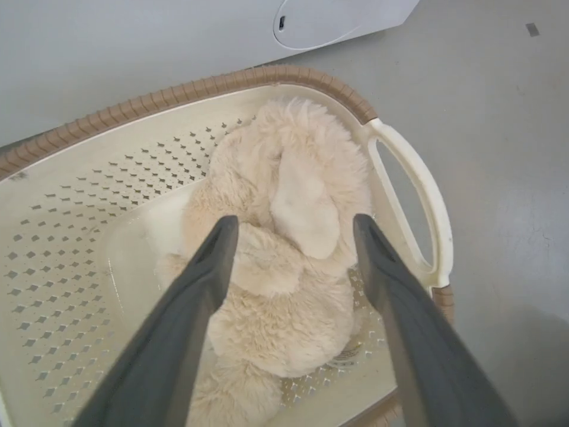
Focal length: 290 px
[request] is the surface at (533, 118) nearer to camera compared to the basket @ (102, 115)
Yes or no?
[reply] no
